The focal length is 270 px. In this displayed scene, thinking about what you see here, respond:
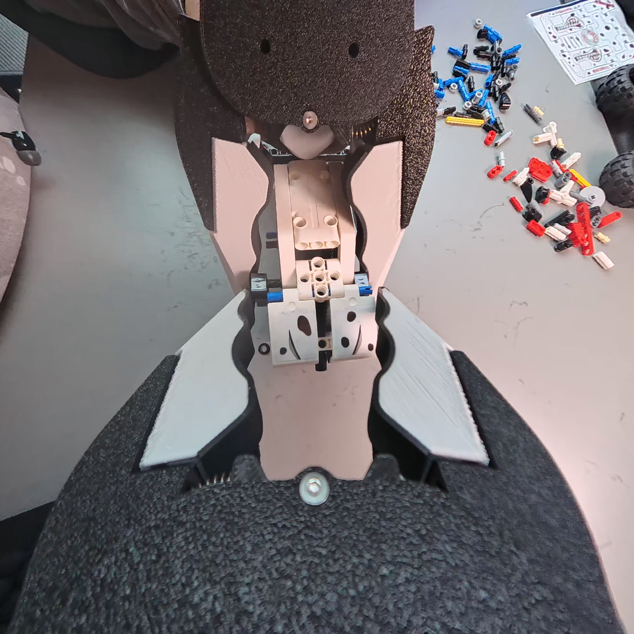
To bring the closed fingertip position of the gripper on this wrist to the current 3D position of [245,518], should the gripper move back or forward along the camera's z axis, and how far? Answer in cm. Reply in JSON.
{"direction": "back", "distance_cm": 10.5}

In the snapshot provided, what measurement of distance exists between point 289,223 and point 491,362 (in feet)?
0.665

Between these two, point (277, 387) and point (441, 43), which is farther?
point (441, 43)

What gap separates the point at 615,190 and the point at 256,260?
0.357 metres

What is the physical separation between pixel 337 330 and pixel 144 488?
99 millimetres

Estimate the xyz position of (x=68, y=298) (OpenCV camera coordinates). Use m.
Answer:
(-0.185, -0.014, 0.198)

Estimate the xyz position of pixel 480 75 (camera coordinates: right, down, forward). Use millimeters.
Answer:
(179, -264, 290)

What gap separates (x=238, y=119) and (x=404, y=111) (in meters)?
0.067

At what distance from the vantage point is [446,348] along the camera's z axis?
0.094 meters

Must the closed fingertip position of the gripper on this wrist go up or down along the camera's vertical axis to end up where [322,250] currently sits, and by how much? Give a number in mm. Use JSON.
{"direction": "up", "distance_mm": 23}

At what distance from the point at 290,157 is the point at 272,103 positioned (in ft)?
0.219

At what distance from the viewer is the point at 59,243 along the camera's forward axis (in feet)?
0.674

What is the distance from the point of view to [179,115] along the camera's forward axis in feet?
0.338

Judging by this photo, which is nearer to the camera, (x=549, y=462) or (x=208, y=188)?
(x=549, y=462)

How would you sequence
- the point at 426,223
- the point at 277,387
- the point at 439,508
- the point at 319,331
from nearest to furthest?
the point at 439,508 < the point at 319,331 < the point at 277,387 < the point at 426,223

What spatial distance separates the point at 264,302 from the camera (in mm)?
146

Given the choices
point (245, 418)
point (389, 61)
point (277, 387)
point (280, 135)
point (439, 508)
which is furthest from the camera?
point (277, 387)

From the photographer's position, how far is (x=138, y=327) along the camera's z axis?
200 millimetres

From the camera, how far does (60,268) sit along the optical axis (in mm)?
202

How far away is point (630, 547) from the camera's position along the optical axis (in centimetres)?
20.4

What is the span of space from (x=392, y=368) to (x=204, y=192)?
4.34 inches

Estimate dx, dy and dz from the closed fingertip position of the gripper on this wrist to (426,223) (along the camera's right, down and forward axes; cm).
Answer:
(10.1, -7.2, 9.3)

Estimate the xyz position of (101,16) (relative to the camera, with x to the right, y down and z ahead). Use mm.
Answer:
(-176, -246, 218)

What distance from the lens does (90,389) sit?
0.187 m

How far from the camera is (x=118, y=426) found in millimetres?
67

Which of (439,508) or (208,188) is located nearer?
(439,508)

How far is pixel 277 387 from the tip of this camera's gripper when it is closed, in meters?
0.089
